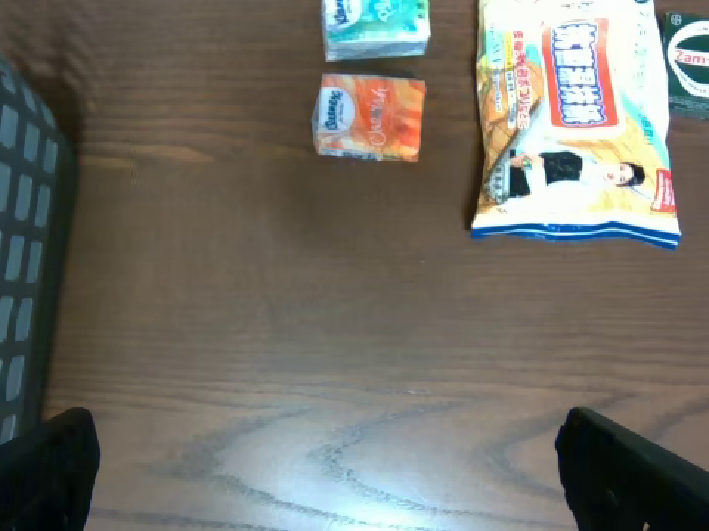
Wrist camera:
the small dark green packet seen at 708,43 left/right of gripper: Right
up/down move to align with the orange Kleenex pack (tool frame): Up by 2.5 cm
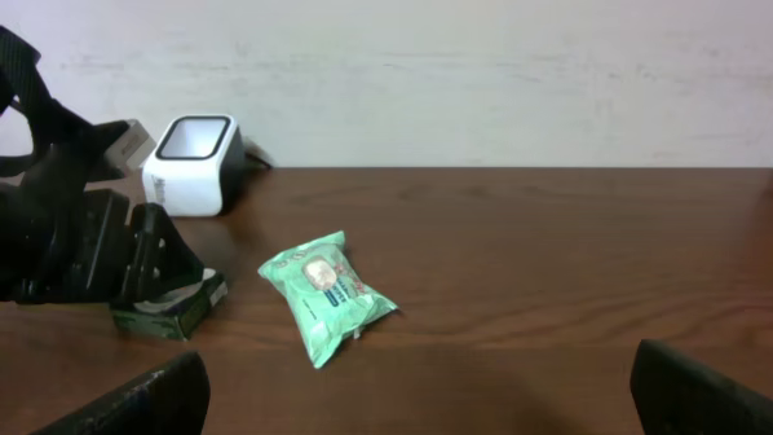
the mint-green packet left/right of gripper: Left
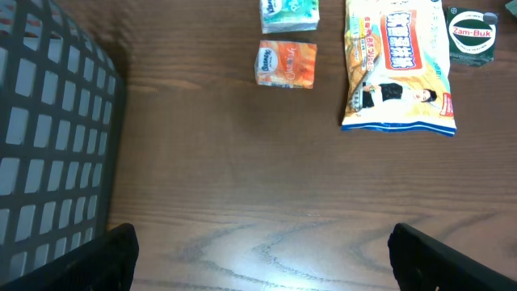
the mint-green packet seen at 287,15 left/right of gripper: Right
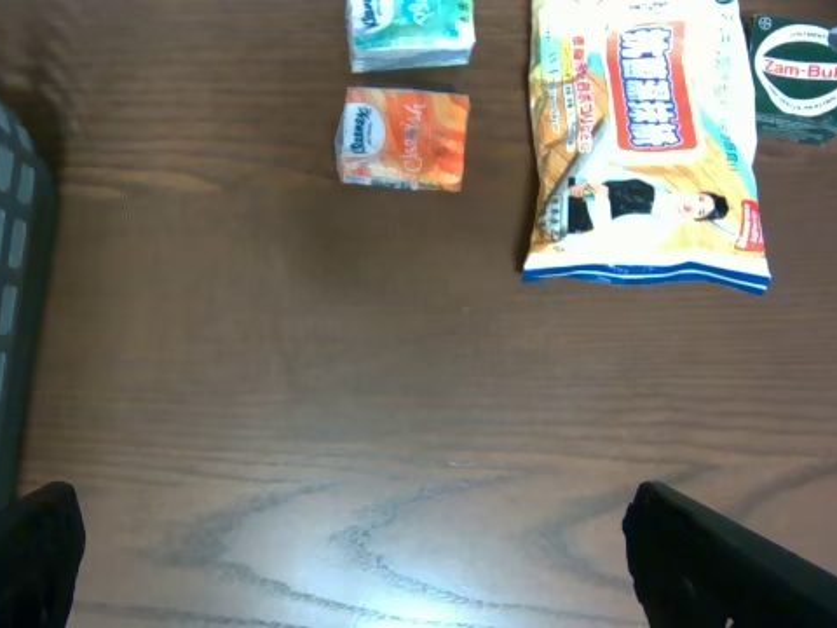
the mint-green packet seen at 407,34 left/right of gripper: Right
